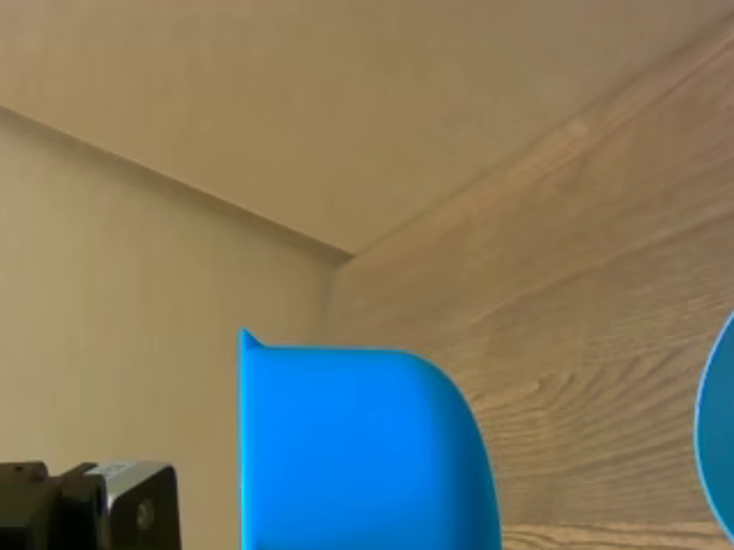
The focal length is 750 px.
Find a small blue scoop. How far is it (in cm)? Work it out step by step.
Pixel: (371, 535)
Edges: (242, 536), (498, 536)
Size in the image = 498 - 242 = 256 px
Physical size ~ 3.6 cm
Depth = focal length * physical size / size in the image = 750 * 3.6 / 256 = 10.5 cm
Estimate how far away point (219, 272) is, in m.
1.008
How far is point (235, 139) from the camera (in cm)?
82.4
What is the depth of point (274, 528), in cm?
9.6
